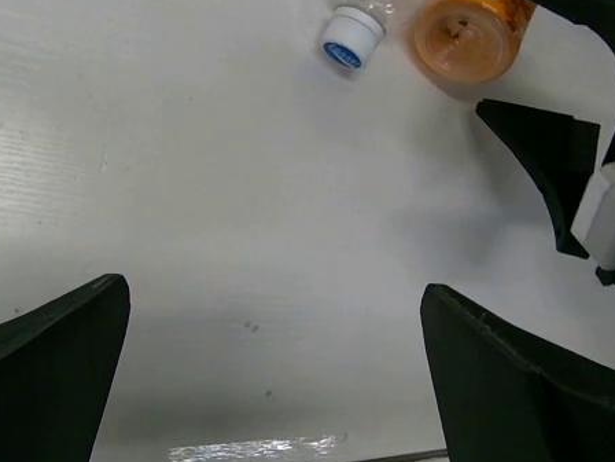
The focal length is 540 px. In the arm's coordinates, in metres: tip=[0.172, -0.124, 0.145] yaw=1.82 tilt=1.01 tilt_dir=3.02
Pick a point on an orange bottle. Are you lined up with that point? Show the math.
Orange bottle: at (468, 32)
Where the gripper would land if lowered vertically: (142, 271)
Gap right in the picture ~ 0.174 m
Gap up in the picture ~ 0.140 m
Picture right, in the arm's axes = (cos(yaw), sin(yaw)) = (cos(1.82), sin(1.82)) = (-0.247, 0.969)
Picture up, in the arm's axes = (-sin(yaw), cos(yaw)) = (-0.969, -0.247)
Move = gap right * picture right + gap up * picture up = 0.174 * (-0.247, 0.969) + 0.140 * (-0.969, -0.247) = (-0.179, 0.134) m
Goal = tip + move = (0.172, -0.124) + (-0.179, 0.134) = (-0.007, 0.010) m
Distance to move = sqrt((-0.179)**2 + 0.134**2) = 0.224 m
Lined up (within 0.02 m)? 0.224 >= 0.02, so no
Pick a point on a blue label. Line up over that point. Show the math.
Blue label: at (335, 50)
Where the gripper would land if lowered vertically: (142, 271)
Gap right in the picture ~ 0.101 m
Gap up in the picture ~ 0.125 m
Picture right, in the arm's axes = (cos(yaw), sin(yaw)) = (cos(1.82), sin(1.82)) = (-0.247, 0.969)
Picture up, in the arm's axes = (-sin(yaw), cos(yaw)) = (-0.969, -0.247)
Move = gap right * picture right + gap up * picture up = 0.101 * (-0.247, 0.969) + 0.125 * (-0.969, -0.247) = (-0.146, 0.067) m
Goal = tip + move = (0.172, -0.124) + (-0.146, 0.067) = (0.026, -0.057) m
Distance to move = sqrt((-0.146)**2 + 0.067**2) = 0.161 m
Lined up already (within 0.02 m)? 0.161 >= 0.02, so no
